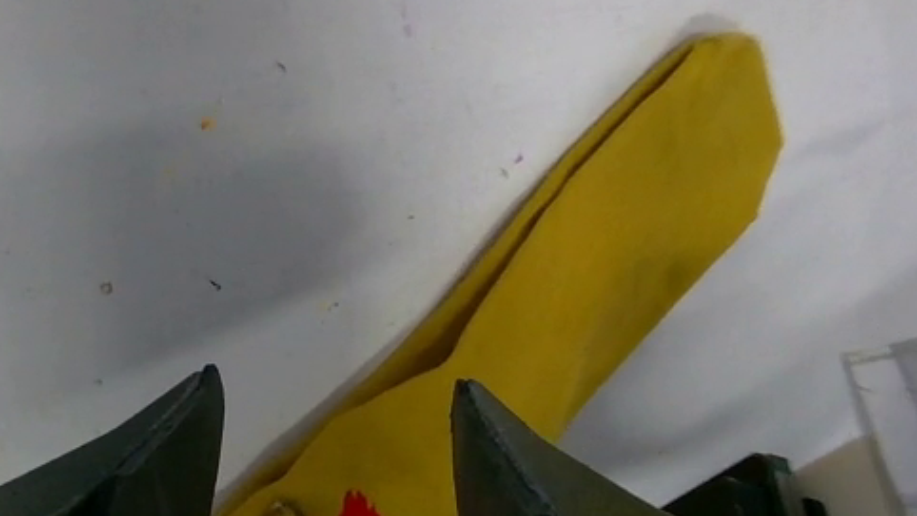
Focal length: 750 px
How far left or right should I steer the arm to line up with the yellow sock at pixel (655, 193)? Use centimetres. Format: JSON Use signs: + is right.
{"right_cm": 10.2}
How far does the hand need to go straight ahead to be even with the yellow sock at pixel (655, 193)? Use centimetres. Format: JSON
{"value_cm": 10.7}
